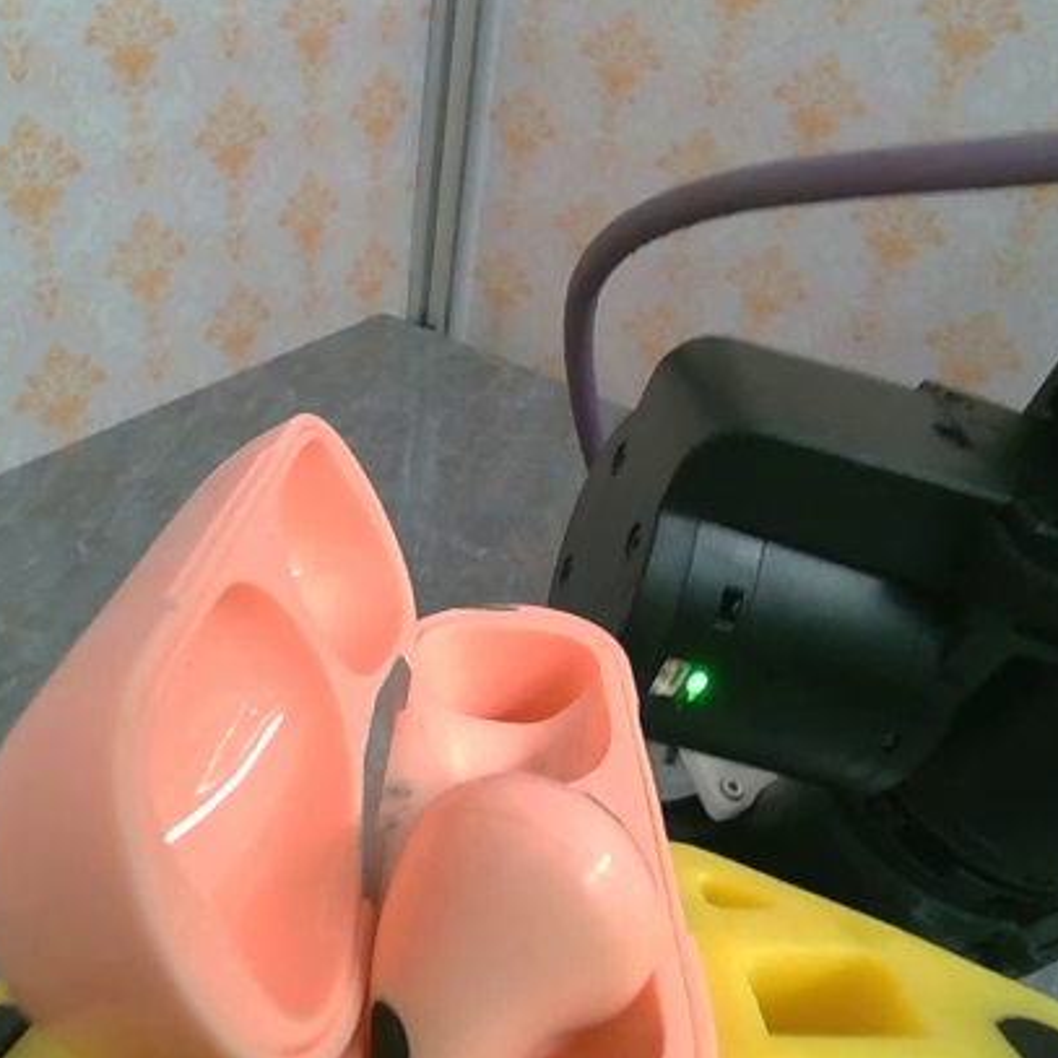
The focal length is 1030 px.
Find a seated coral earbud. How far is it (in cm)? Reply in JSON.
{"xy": [521, 934], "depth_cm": 5.2}
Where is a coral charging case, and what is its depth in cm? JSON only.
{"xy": [175, 916], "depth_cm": 4.8}
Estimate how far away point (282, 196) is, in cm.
68.4
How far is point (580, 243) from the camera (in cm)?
77.5
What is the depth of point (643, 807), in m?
0.073
